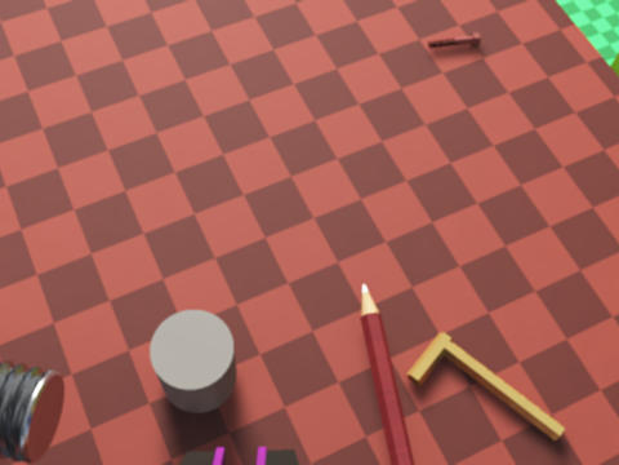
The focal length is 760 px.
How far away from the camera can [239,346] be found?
9.69 inches

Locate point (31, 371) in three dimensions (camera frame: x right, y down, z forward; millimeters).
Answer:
(-75, 37, 202)

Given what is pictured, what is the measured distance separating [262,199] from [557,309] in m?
0.109

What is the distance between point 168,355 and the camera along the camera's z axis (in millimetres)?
216

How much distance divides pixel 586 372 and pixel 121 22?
22.0 cm

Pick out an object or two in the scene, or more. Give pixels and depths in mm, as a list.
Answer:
- bolt (470,39): 307 mm
- cap (195,361): 216 mm
- hex key (484,379): 241 mm

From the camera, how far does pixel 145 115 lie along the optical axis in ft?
0.939

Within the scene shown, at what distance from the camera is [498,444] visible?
0.236 m

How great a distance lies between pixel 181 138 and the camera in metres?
0.282

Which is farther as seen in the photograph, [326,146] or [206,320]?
[326,146]

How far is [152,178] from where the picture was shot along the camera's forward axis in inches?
10.77

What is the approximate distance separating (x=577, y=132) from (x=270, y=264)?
0.429 feet

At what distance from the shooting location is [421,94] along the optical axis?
0.297 m

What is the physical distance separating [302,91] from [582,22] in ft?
3.966

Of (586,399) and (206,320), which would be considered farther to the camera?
(586,399)

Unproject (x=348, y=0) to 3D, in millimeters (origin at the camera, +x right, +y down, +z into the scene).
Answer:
(17, -97, 318)

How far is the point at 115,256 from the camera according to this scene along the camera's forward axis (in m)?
0.259
